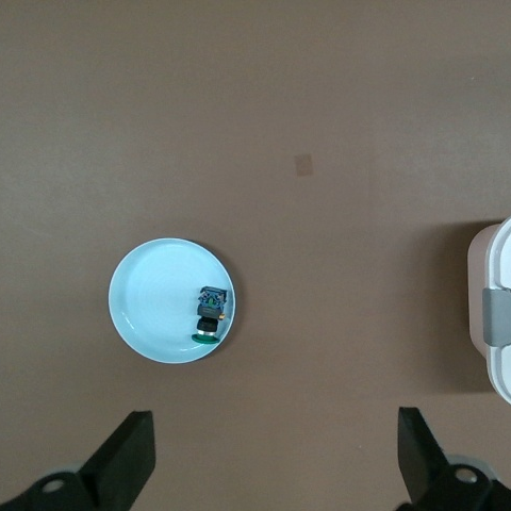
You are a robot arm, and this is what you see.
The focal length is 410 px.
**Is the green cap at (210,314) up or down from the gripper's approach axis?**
The gripper should go down.

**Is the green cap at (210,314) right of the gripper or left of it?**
Looks like left.

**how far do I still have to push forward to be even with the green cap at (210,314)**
16.4 in ahead.

